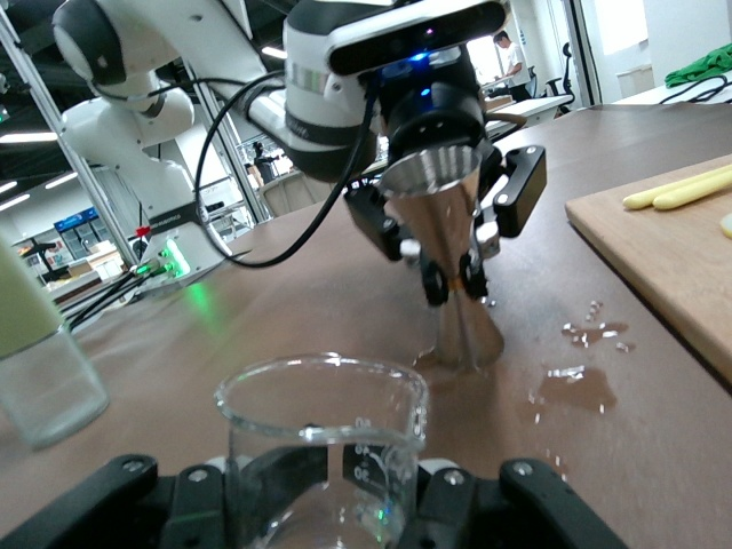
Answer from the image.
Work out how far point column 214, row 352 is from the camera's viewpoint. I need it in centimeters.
44.5
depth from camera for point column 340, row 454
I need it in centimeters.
10.9
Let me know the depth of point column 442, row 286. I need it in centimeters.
22.4
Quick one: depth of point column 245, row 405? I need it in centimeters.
13.1
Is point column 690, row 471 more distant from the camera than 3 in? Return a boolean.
true
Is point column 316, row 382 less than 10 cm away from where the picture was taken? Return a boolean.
false
